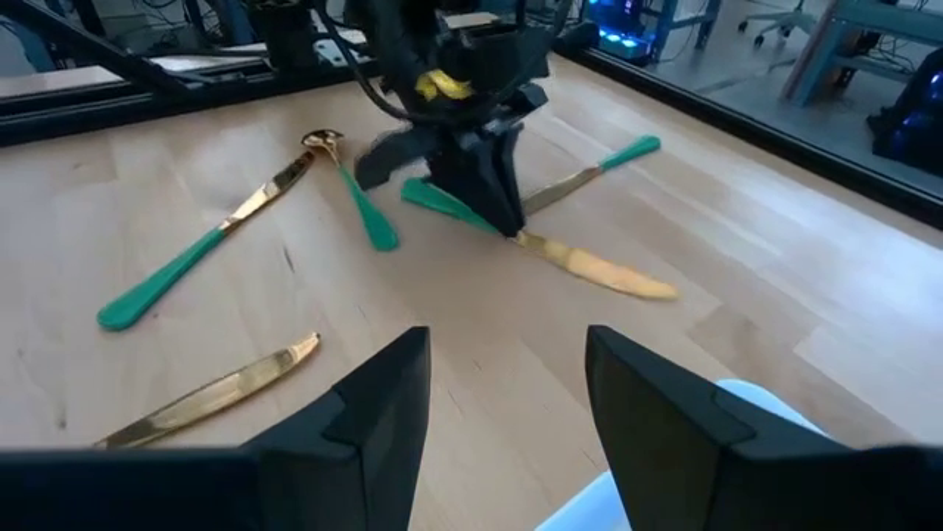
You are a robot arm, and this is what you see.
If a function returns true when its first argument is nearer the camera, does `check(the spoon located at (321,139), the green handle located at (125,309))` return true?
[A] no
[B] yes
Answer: [A]
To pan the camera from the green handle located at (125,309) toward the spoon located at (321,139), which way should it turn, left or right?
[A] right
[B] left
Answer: [A]
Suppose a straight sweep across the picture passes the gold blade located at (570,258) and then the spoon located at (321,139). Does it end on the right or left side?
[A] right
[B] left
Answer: [B]
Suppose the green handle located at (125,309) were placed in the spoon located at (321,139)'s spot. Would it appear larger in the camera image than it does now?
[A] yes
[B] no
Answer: [B]
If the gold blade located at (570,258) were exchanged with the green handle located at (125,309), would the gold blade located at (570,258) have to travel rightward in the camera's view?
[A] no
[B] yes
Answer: [A]
